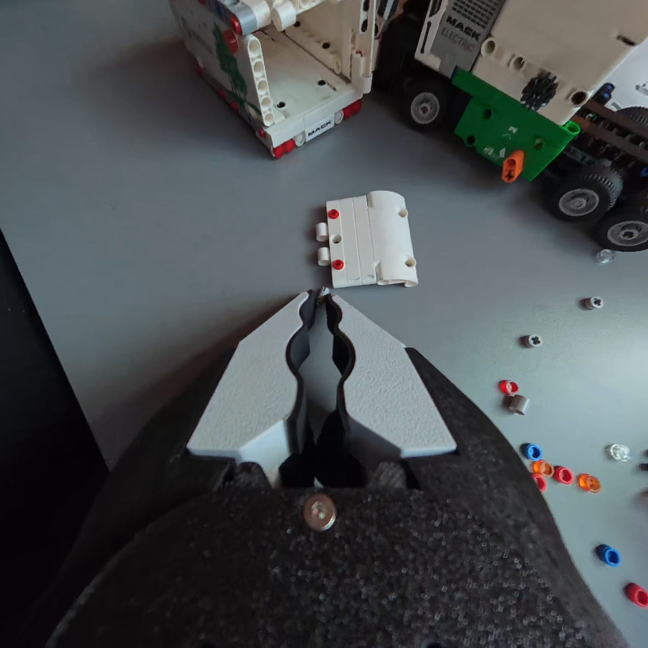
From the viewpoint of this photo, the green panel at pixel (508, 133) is 154 mm away.
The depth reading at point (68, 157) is 173 mm.
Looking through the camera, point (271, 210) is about 169 mm away.
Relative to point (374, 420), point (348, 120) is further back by 119 mm.
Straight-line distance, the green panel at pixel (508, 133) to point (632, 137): 71 mm.
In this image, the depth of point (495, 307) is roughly 157 mm.
